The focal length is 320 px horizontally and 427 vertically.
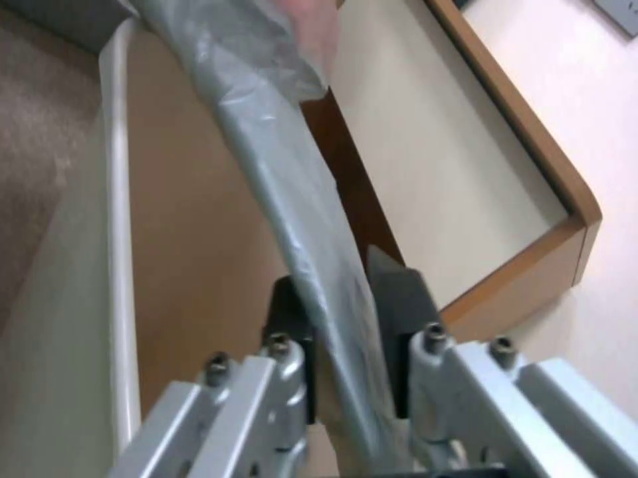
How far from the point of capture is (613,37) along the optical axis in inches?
21.59

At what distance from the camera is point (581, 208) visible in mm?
262

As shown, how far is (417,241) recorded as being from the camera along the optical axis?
0.357 m

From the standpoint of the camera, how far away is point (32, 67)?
0.428m

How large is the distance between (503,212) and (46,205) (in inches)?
19.43

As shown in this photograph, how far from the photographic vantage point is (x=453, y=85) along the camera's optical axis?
0.356 metres

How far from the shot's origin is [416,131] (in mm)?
377

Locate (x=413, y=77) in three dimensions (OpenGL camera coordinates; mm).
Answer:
(117, 149, -389)

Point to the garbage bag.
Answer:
(279, 146)

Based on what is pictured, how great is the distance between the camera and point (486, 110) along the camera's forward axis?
1.082ft

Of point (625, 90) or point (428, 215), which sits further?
point (625, 90)

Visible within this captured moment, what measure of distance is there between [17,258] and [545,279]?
1.867ft

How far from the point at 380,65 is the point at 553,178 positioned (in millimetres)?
229

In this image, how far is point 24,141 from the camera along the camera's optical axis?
381 mm

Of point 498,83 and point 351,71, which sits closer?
point 498,83

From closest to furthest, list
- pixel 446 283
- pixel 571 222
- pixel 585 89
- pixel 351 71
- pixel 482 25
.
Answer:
pixel 571 222 < pixel 446 283 < pixel 351 71 < pixel 585 89 < pixel 482 25

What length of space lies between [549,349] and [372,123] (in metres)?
0.423

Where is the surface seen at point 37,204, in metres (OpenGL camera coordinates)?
(-0.313, 0.030, -0.361)
